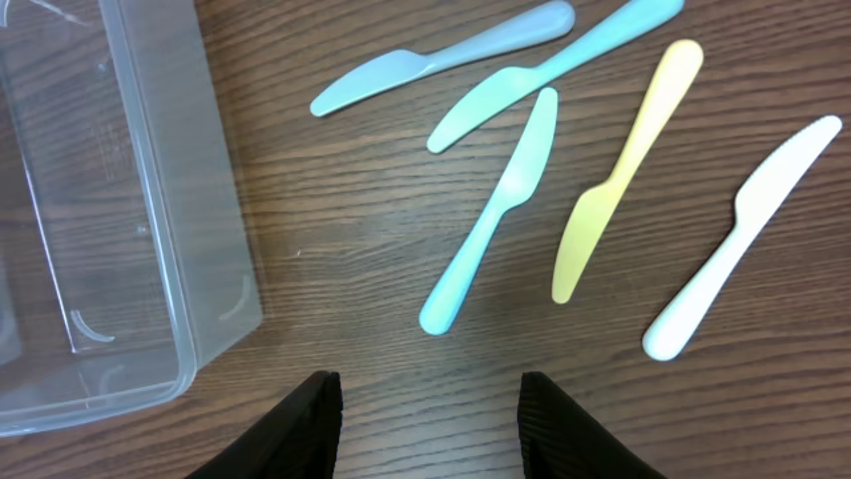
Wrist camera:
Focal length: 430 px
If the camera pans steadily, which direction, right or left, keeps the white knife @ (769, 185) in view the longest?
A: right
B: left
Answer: A
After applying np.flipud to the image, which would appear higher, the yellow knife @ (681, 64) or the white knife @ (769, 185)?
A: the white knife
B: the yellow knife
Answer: A
